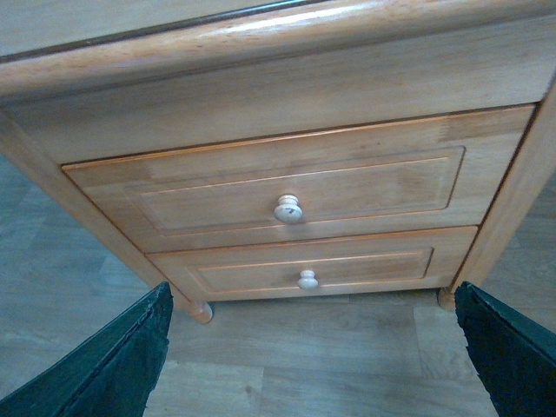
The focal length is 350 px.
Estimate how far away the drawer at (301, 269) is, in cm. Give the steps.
True size ≈ 36.3 cm
Opposite edges: (171, 280), (464, 256)
Size in pixels = √((464 - 171)² + (280 - 256)²) = 294 px
Distance = focal length × true size / size in pixels = 350 × 36.3 / 294 = 43.2 cm
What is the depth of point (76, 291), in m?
0.70
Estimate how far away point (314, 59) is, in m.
0.20
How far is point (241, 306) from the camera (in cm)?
61.6
